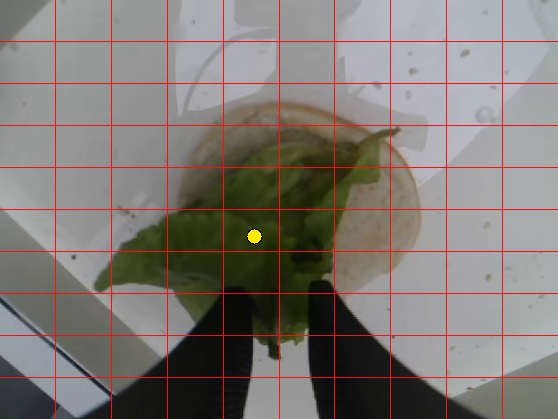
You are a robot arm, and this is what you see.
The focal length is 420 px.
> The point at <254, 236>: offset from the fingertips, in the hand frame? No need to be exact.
The fingertips need to go 7mm left, 24mm up and 1mm forward.
